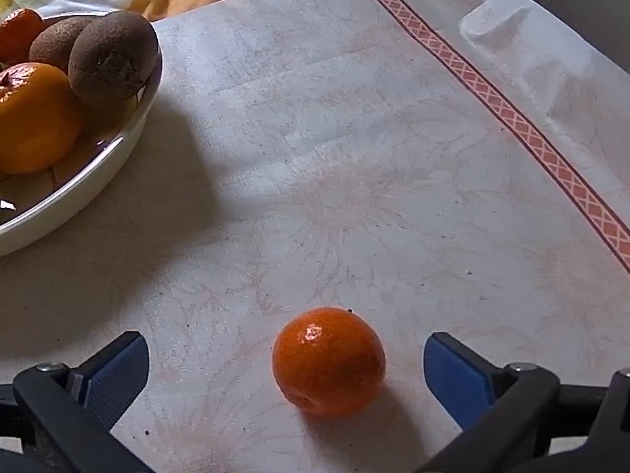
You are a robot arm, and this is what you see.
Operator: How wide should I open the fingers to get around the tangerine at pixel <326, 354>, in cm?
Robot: About 3.6 centimetres across.
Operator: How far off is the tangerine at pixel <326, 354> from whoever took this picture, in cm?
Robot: It's 15.0 centimetres away.
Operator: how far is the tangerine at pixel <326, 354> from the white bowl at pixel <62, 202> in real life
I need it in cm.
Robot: roughly 12.6 centimetres
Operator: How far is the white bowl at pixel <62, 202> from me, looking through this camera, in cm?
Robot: 19.9 centimetres, roughly.
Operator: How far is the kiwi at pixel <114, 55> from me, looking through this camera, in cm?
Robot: Roughly 21.1 centimetres from the viewpoint.
